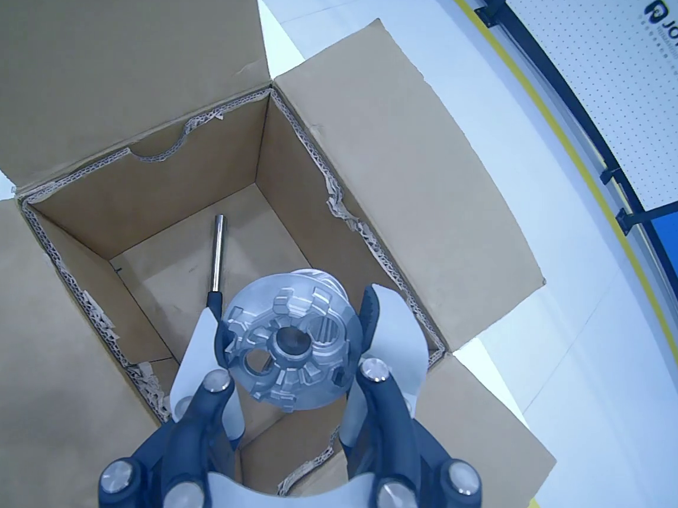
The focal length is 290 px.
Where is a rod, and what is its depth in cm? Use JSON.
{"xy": [218, 236], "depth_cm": 36.6}
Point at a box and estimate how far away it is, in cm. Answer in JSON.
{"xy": [134, 114], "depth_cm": 21.5}
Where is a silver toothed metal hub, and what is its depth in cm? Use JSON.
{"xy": [295, 351], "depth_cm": 13.2}
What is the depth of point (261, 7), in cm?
46.2
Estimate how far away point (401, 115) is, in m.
0.260
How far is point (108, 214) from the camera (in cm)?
27.6
